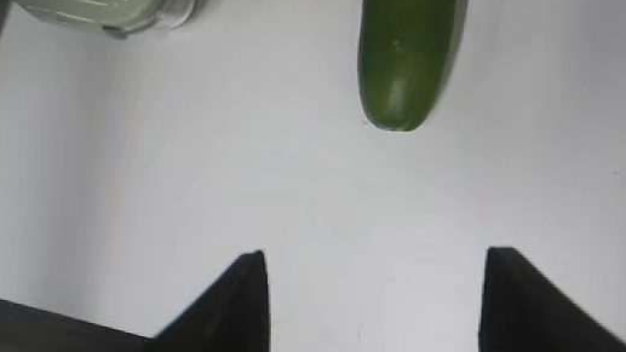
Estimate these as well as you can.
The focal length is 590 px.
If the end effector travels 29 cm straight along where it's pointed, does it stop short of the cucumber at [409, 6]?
no
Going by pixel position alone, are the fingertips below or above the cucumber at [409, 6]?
below
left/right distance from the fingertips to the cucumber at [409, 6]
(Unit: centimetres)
right 2.0 cm
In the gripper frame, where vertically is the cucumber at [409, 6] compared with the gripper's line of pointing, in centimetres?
up 2.7 cm
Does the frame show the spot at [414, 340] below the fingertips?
yes
